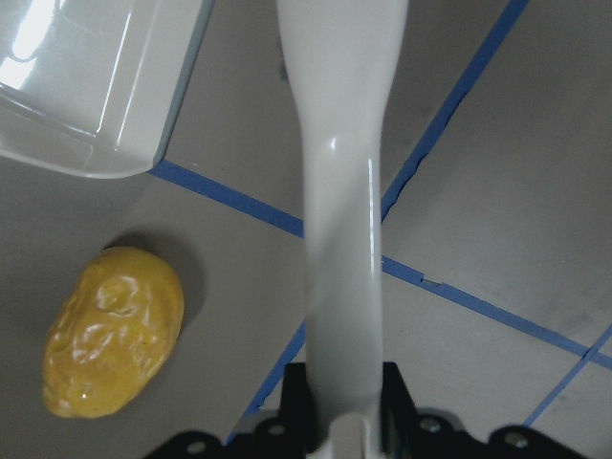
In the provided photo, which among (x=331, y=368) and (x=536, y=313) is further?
(x=536, y=313)

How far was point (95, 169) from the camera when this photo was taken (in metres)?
0.222

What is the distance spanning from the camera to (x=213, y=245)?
0.829 ft

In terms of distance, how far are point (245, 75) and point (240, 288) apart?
124 mm

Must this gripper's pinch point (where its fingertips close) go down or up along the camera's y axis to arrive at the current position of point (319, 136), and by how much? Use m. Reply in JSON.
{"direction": "up", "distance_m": 0.086}

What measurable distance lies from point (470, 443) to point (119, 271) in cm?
17.0

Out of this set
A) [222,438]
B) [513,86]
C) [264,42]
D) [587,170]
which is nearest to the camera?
[264,42]

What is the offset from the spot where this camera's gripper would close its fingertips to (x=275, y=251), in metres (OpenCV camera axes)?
(-0.032, -0.045, 0.103)

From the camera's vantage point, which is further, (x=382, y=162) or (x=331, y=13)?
(x=382, y=162)

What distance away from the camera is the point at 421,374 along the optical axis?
13.20 inches

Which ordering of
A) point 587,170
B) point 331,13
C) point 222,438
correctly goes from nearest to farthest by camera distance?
point 331,13 → point 587,170 → point 222,438

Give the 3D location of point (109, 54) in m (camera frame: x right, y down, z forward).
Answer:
(-0.092, -0.078, 0.200)

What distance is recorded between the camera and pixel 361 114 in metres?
0.126

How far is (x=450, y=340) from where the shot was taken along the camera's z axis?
327 millimetres

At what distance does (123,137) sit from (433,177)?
0.567 ft

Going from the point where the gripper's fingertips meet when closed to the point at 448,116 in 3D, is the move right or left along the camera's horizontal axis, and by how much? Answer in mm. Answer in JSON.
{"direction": "right", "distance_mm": 66}

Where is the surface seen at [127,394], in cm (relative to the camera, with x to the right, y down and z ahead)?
(-9.3, 8.5, 22.4)

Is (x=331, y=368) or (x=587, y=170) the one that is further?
(x=587, y=170)

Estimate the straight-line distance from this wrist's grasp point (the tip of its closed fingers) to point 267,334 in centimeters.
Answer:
13.5

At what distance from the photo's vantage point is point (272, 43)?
0.702 ft

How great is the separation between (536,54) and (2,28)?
265 millimetres

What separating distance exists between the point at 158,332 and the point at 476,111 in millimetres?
210

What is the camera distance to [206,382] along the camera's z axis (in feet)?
0.964

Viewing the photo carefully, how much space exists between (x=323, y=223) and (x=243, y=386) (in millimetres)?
210

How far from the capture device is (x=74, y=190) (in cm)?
22.4

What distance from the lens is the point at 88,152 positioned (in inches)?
8.52

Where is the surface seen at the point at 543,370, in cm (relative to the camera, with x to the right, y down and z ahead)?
(19.3, 12.0, 36.6)
